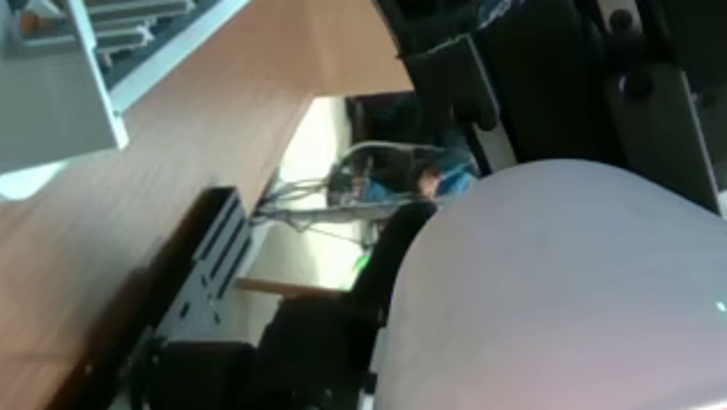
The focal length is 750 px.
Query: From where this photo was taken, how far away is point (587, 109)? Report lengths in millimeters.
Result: about 197 mm
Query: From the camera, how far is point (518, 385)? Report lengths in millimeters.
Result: about 65 mm
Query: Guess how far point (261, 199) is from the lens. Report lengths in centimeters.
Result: about 73.7 cm
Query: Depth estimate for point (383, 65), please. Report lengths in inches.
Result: about 35.9 in
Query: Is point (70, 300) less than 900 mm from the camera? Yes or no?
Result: yes
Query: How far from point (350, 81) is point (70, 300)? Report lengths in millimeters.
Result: about 560 mm
